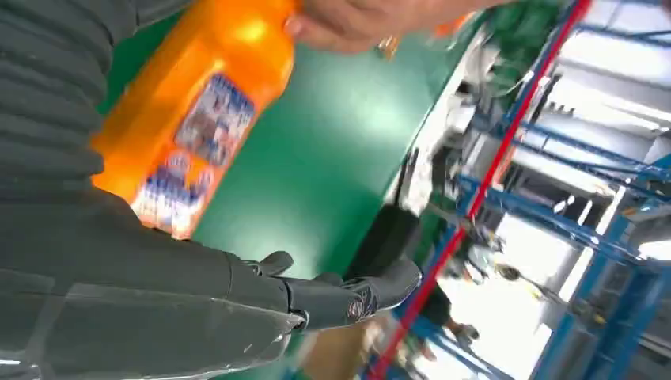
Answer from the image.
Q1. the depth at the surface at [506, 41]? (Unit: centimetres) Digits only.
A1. 272.8

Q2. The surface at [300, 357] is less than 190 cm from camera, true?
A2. yep

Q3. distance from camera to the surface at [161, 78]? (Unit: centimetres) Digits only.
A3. 18.8

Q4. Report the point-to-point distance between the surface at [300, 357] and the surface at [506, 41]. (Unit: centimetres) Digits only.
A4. 287.8

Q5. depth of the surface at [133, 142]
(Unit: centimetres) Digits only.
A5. 18.5

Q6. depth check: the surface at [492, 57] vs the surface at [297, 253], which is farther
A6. surface at [492, 57]

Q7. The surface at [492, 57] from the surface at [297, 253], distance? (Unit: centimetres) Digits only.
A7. 64.1

